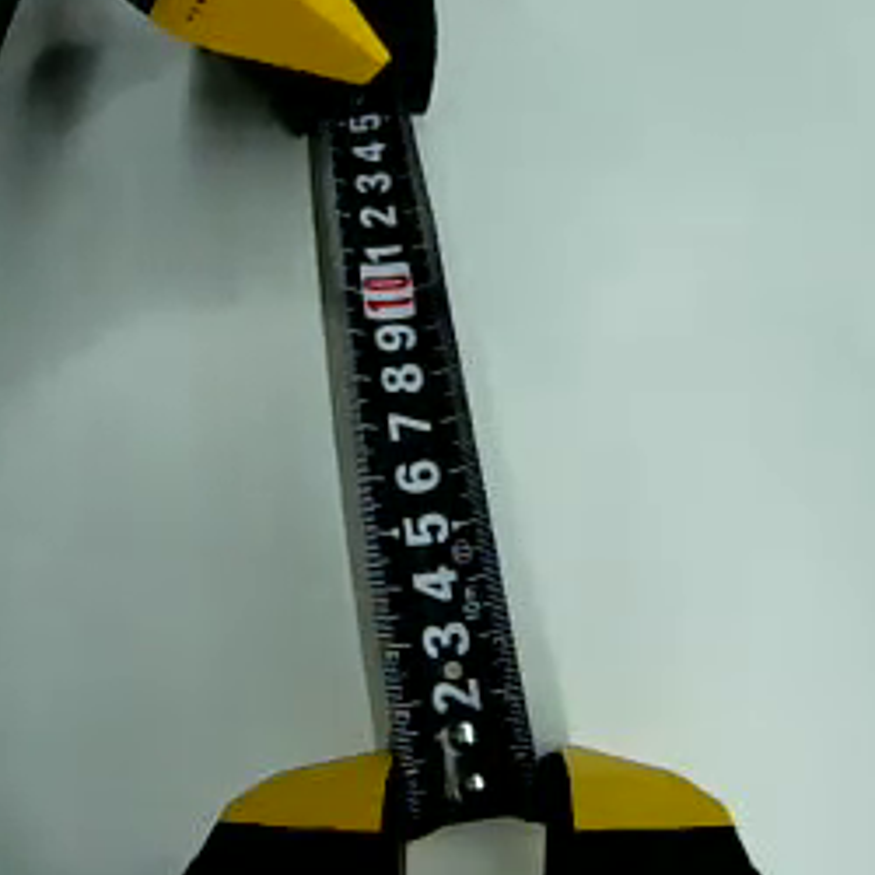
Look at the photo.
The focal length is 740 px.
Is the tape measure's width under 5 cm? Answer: Yes.
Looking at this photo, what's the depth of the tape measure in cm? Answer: Roughly 12.3 cm.
